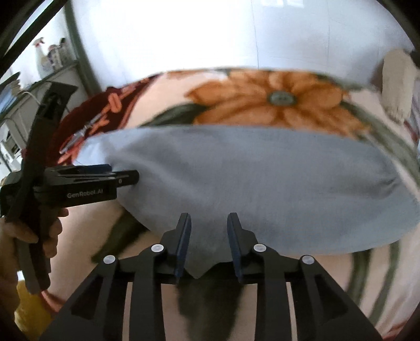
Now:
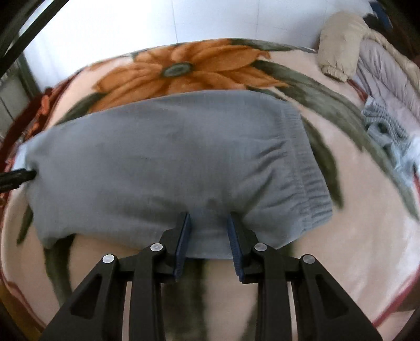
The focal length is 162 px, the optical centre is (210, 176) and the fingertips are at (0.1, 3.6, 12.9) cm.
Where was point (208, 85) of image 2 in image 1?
[318, 122]
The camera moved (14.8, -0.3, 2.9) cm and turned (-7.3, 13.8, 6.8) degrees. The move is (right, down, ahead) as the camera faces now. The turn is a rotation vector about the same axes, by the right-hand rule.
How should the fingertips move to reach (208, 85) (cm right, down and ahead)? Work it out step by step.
In image 1: (318, 122)
Lens distortion: too large to triangulate
Estimated depth ≈ 27.0 cm
Right of the camera ≈ -0.4 cm
Down from the camera ≈ -16.9 cm
Offset = (right, down, depth) − fingertips = (-0.4, -16.9, 27.0) − (0.1, 3.6, 12.9) = (-0.5, -20.5, 14.1) cm
Would the fingertips close on that exact spot? no
